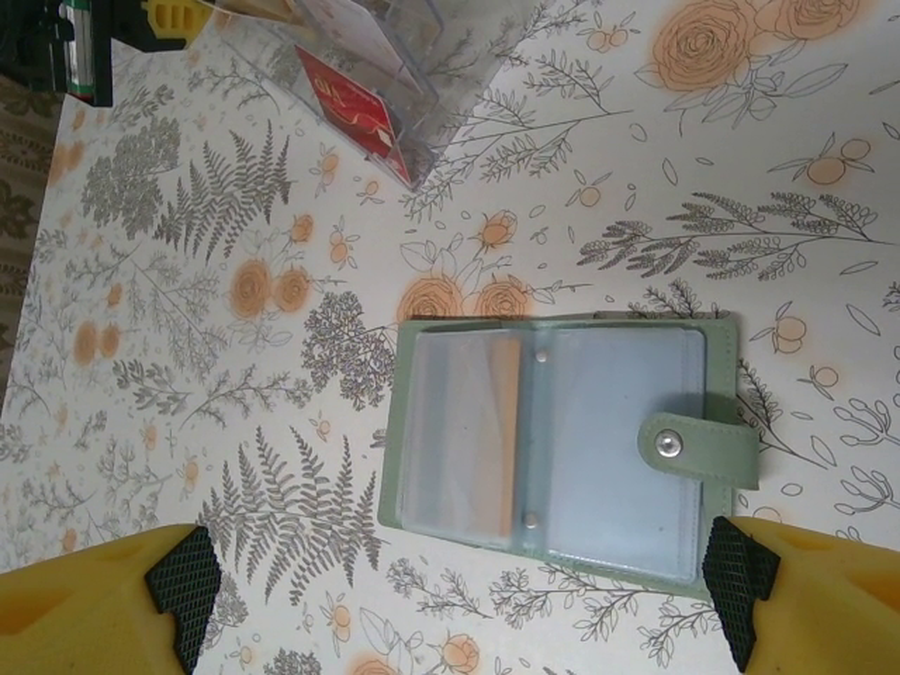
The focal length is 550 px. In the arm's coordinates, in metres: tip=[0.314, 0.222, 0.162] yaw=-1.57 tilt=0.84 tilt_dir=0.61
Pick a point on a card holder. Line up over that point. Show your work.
Card holder: pixel (605, 450)
Where the gripper would land: (652, 495)
Offset right in the picture ~ -0.017 m
Offset up in the picture ~ 0.017 m
Picture right, in the arm's axes = (cos(yaw), sin(yaw)) = (cos(-1.57), sin(-1.57)) = (0.001, -1.000)
Picture up, in the arm's axes = (-sin(yaw), cos(yaw)) = (1.000, 0.001)
Move = offset right * picture right + offset up * picture up = -0.017 * (0.001, -1.000) + 0.017 * (1.000, 0.001) = (0.017, 0.017) m
Target = tip + move = (0.314, 0.222) + (0.017, 0.017) = (0.331, 0.239) m
Distance to move = sqrt(0.017**2 + 0.017**2) = 0.024 m
Lined up already (within 0.02 m)? 0.024 >= 0.02, so no
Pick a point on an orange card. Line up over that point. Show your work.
Orange card: pixel (497, 435)
Where the gripper would land: (652, 495)
Offset right in the picture ~ -0.063 m
Offset up in the picture ~ 0.025 m
Picture right, in the arm's axes = (cos(yaw), sin(yaw)) = (cos(-1.57), sin(-1.57)) = (0.001, -1.000)
Picture up, in the arm's axes = (-sin(yaw), cos(yaw)) = (1.000, 0.001)
Move = offset right * picture right + offset up * picture up = -0.063 * (0.001, -1.000) + 0.025 * (1.000, 0.001) = (0.025, 0.063) m
Target = tip + move = (0.314, 0.222) + (0.025, 0.063) = (0.339, 0.285) m
Distance to move = sqrt(0.025**2 + 0.063**2) = 0.068 m
Lined up already (within 0.02 m)? 0.068 >= 0.02, so no
